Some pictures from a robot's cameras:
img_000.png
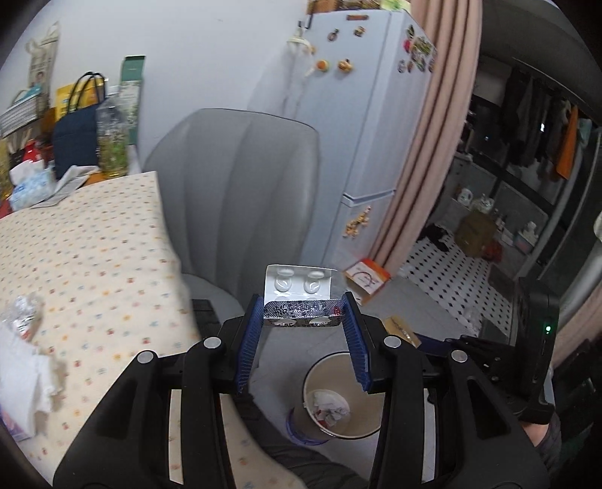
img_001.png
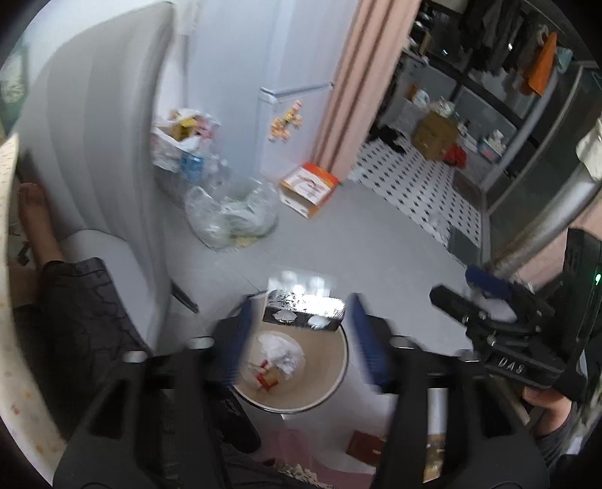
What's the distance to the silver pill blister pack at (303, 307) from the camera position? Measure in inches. about 4.6 in
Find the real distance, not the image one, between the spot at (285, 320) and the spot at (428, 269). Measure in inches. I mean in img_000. about 73.4 in
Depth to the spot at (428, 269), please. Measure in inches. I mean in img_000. about 65.1 in
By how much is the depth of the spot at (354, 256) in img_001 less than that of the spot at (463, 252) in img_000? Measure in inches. 39.8 in
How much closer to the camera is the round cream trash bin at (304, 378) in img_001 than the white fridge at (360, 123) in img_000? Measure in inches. 10.3 in
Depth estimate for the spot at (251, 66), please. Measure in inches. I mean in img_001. about 23.6 in
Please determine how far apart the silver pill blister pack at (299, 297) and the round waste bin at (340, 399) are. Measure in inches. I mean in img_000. about 27.3 in
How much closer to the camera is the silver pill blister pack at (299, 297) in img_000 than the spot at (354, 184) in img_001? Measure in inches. 49.6 in
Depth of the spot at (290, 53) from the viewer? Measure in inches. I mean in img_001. about 21.6 in
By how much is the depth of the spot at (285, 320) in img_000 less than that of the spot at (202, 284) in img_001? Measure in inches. 27.9 in
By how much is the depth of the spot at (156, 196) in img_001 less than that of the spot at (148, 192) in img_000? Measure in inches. 5.3 in
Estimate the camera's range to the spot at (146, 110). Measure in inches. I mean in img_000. about 26.0 in
